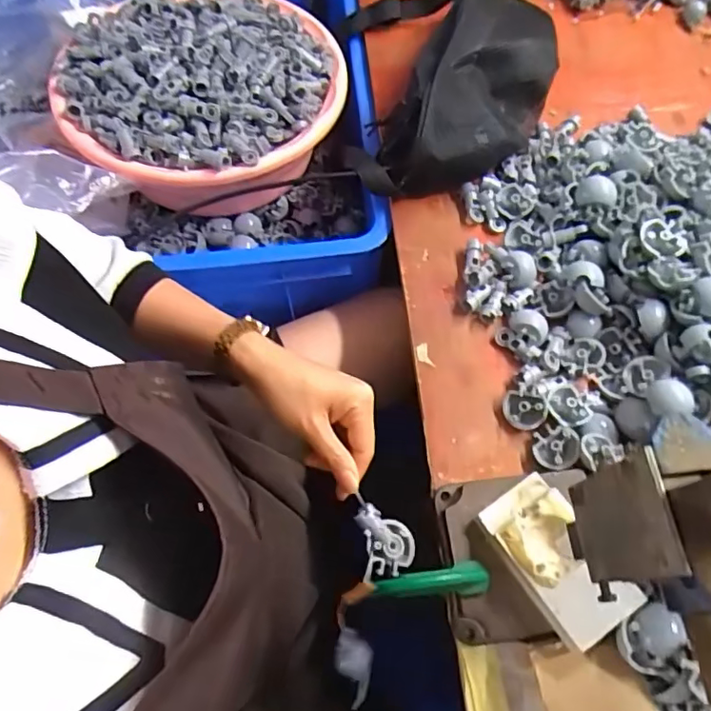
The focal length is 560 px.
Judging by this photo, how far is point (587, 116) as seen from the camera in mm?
645

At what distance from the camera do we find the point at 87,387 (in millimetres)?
289

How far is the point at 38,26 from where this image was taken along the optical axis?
0.88 meters

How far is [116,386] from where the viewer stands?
1.002ft

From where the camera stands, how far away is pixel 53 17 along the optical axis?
872mm

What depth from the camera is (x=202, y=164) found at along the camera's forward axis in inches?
24.20

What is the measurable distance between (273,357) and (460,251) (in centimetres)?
24.8

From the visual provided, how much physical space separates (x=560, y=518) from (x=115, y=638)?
29.2cm

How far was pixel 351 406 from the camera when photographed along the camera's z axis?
410 mm

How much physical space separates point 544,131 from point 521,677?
54.2cm

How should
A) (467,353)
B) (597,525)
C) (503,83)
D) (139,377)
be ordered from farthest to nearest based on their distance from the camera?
(503,83)
(467,353)
(139,377)
(597,525)

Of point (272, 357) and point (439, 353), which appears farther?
point (439, 353)

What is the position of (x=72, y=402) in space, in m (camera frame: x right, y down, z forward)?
(-0.139, 0.023, 0.280)

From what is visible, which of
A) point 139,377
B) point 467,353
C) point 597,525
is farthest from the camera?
point 467,353

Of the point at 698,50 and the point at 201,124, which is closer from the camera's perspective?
the point at 201,124

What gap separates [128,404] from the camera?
305mm

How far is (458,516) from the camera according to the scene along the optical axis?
42.6 centimetres

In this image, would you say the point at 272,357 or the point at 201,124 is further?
the point at 201,124

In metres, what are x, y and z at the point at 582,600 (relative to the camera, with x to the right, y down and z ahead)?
(0.155, 0.166, 0.377)

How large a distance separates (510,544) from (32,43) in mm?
1003

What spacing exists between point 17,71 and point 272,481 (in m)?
0.80

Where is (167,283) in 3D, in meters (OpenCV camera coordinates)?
(-0.158, -0.061, 0.476)

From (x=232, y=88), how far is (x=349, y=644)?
1.944 ft
